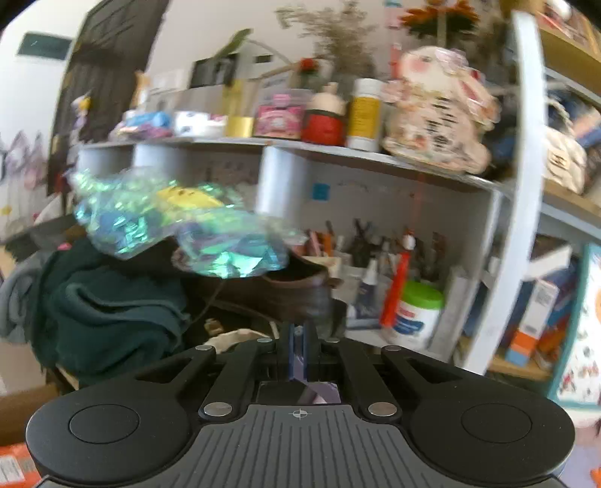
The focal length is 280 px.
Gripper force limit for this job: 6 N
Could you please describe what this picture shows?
A black gripper is at the bottom of the view, facing cluttered shelves filled with bottles, containers, dried flowers and other household items, with dark folded clothing and shiny iridescent wrapping on the left.
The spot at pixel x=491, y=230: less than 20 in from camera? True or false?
true
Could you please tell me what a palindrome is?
A palindrome is a word or phrase that reads the same forwards and backwards, such as "level".
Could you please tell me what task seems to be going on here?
The gripper is facing a cluttered storage area, but the exact task isn't clear from this photo.
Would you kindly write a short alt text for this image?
A black gripper in front of cluttered household shelves.
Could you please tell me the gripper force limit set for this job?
6 N
